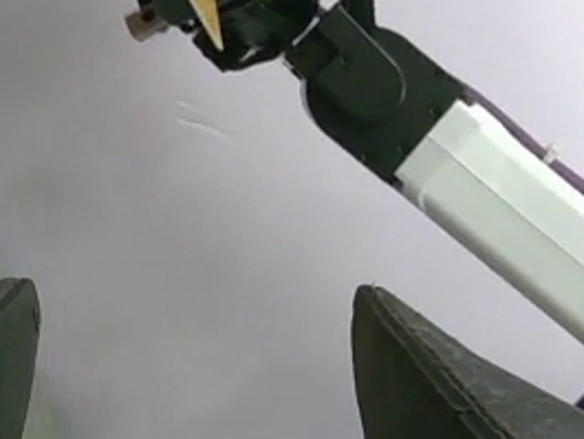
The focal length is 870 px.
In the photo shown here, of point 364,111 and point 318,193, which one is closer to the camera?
point 364,111

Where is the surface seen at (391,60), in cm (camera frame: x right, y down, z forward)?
(4.4, -7.2, 39.4)

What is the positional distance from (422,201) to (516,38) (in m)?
0.358

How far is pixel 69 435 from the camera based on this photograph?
76.6 centimetres

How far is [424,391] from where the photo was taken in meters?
0.116

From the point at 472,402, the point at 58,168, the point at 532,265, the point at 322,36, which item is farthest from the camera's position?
the point at 58,168

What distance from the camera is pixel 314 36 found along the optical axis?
392 millimetres

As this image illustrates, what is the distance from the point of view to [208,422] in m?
0.766

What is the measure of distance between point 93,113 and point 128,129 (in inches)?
1.31

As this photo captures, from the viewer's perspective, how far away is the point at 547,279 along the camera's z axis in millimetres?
428

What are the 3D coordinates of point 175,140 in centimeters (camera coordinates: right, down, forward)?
(-10.1, -6.8, 73.0)

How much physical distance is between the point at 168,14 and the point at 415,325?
21.7cm

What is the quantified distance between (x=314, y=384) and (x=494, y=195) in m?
0.385

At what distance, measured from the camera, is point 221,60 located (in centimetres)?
43.5

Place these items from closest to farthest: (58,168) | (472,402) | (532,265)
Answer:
1. (472,402)
2. (532,265)
3. (58,168)

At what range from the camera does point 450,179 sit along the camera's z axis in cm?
41.3

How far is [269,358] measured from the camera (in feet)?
2.485

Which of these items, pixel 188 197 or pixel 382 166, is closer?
pixel 382 166

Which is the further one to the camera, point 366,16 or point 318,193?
point 318,193

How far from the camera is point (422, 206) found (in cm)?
42.0

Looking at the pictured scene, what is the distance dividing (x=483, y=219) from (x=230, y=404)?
1.337 ft

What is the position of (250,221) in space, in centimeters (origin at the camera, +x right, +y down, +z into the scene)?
(-3.7, 0.1, 74.0)

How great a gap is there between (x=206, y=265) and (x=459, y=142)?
37.5 centimetres
